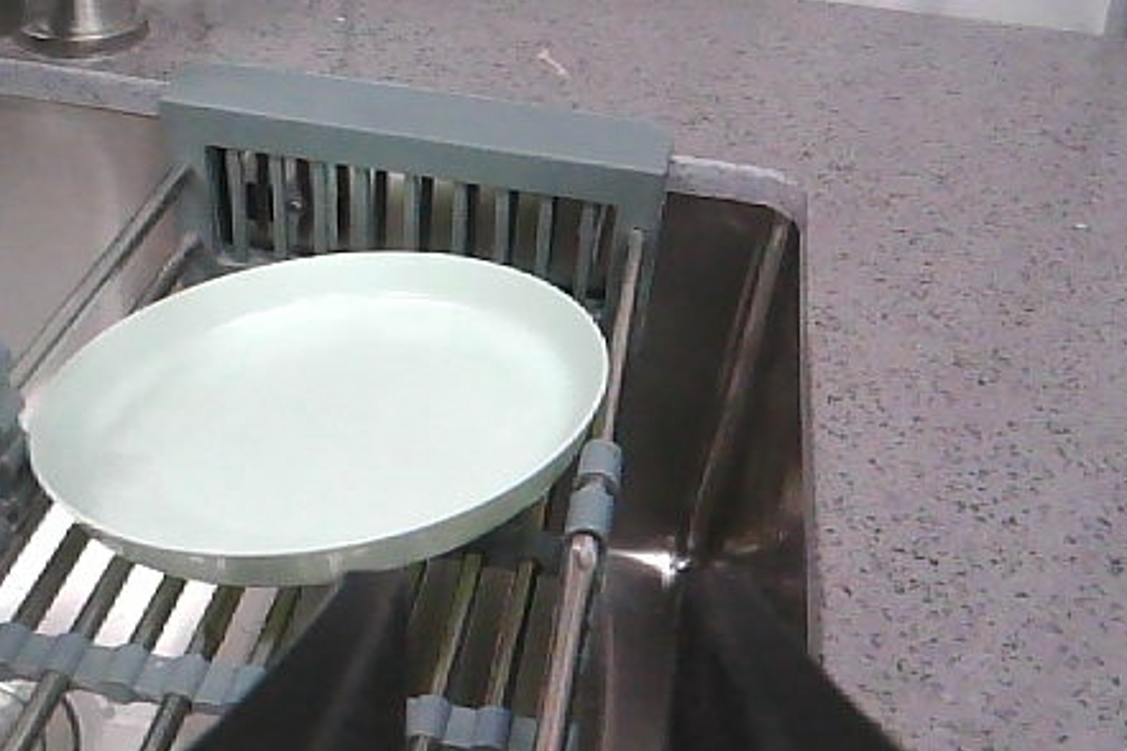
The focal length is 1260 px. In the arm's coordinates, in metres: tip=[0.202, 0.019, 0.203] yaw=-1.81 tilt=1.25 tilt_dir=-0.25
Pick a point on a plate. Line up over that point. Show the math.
Plate: pixel (318, 402)
Spot straight below the gripper: below the image
Error right in the image: about -0.064 m
Error up in the image: about 0.249 m
Image right, in the arm's axes = (cos(yaw), sin(yaw)) = (cos(-1.81), sin(-1.81)) = (-0.237, -0.972)
Image up, in the arm's axes = (-sin(yaw), cos(yaw)) = (0.972, -0.237)
Move = error right * image right + error up * image up = -0.064 * (-0.237, -0.972) + 0.249 * (0.972, -0.237) = (0.257, 0.003) m
Target = tip + move = (0.202, 0.019) + (0.257, 0.003) = (0.459, 0.022) m
Distance to move = sqrt(0.257^2 + 0.003^2) = 0.257 m
Lined up to begin with (within 0.02 m)? 0.257 >= 0.02, so no
